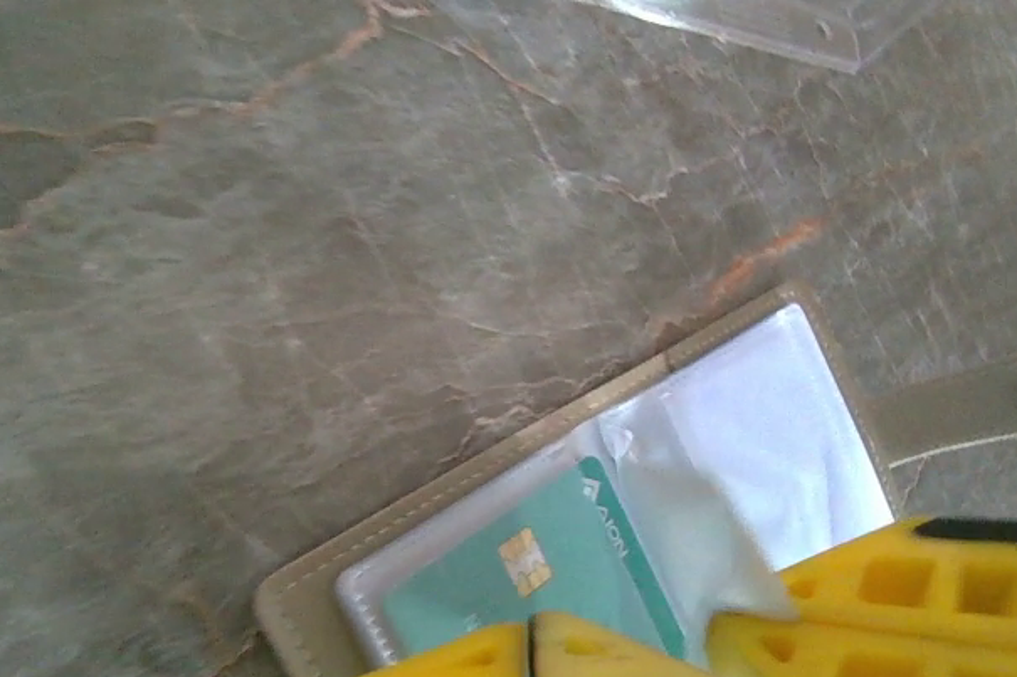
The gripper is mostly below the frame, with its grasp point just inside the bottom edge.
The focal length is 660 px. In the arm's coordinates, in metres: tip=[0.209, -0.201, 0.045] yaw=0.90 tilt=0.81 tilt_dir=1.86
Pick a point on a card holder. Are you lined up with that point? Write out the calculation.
Card holder: pixel (296, 614)
Spot straight below the gripper: (442, 623)
Offset right in the picture ≈ -0.025 m
Offset up in the picture ≈ 0.003 m
Picture right, in the arm's axes = (cos(yaw), sin(yaw)) = (cos(0.90), sin(0.90)) = (0.622, 0.783)
Picture up, in the arm's axes = (-sin(yaw), cos(yaw)) = (-0.783, 0.622)
Move = offset right × picture right + offset up × picture up = -0.025 × (0.622, 0.783) + 0.003 × (-0.783, 0.622) = (-0.018, -0.018) m
Goal = tip + move = (0.209, -0.201) + (-0.018, -0.018) = (0.191, -0.219) m
Length of the move = √((-0.018)² + (-0.018)²) = 0.025 m
Lined up (within 0.02 m)? 0.025 ≥ 0.02, so no
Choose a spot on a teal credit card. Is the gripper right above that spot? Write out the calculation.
Teal credit card: pixel (473, 588)
Spot straight below the gripper: (442, 623)
Offset right in the picture ≈ 0.006 m
Offset up in the picture ≈ 0.006 m
Picture right, in the arm's axes = (cos(yaw), sin(yaw)) = (cos(0.90), sin(0.90)) = (0.622, 0.783)
Picture up, in the arm's axes = (-sin(yaw), cos(yaw)) = (-0.783, 0.622)
Move = offset right × picture right + offset up × picture up = 0.006 × (0.622, 0.783) + 0.006 × (-0.783, 0.622) = (-0.001, 0.008) m
Goal = tip + move = (0.209, -0.201) + (-0.001, 0.008) = (0.208, -0.193) m
Length of the move = √((-0.001)² + 0.008²) = 0.008 m
Lined up (within 0.02 m)? 0.008 < 0.02, so yes
